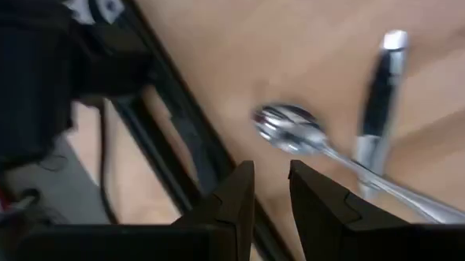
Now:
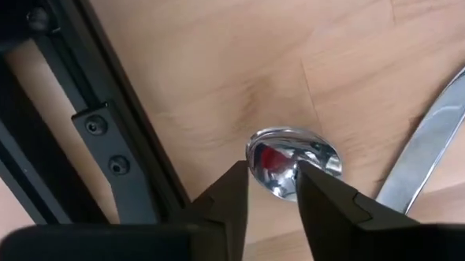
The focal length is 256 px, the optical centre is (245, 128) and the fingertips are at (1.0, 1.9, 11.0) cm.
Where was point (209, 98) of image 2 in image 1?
[234, 96]
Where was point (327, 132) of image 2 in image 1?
[308, 102]
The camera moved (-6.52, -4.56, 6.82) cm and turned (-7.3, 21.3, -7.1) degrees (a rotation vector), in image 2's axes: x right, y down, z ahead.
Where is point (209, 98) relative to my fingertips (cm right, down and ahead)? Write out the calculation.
In image 1: (234, 96)
Lens distortion: small
With the camera's turn undone = (234, 96) rotated by (7.3, -21.3, 7.1) degrees = (138, 50)
Disparity in x = 138 - 209 = -71 px
Pixels from centre = 138 - 245 = -107 px
Depth = (focal length · move right - pixels from centre · move ahead) / disparity = (256 · (-6.52) - (-107) · 6.82) / (-71) = (-1669.12 - (-729.74)) / (-71) = -939.38 / (-71) = 13.2 cm
Right of the camera = (x - centre x) · depth / focal length = (209 - 245) · 13.2 / 256 = -1.9 cm
Down from the camera = (y - centre y) · depth / focal length = (98 - 128) · 13.2 / 256 = -1.5 cm
Offset = (right, down, depth) - fingertips = (-1.9, -1.5, 13.2) - (1.0, 1.9, 11.0) = (-2.9, -3.4, 2.2) cm
Between the fingers? no
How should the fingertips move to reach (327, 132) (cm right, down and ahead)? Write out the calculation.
In image 1: (308, 102)
Lens distortion: small
With the camera's turn undone = (308, 102) rotated by (7.3, -21.3, 7.1) degrees = (217, 71)
Disparity in x = 217 - 327 = -110 px
Pixels from centre = 217 - 245 = -28 px
Depth = (focal length · move right - pixels from centre · move ahead) / disparity = (256 · (-6.52) - (-28) · 6.82) / (-110) = (-1669.12 - (-190.96)) / (-110) = -1478.16 / (-110) = 13.4 cm
Right of the camera = (x - centre x) · depth / focal length = (327 - 245) · 13.4 / 256 = 4.3 cm
Down from the camera = (y - centre y) · depth / focal length = (132 - 128) · 13.4 / 256 = 0.2 cm
Offset = (right, down, depth) - fingertips = (4.3, 0.2, 13.4) - (1.0, 1.9, 11.0) = (3.3, -1.7, 2.4) cm
Between the fingers? no
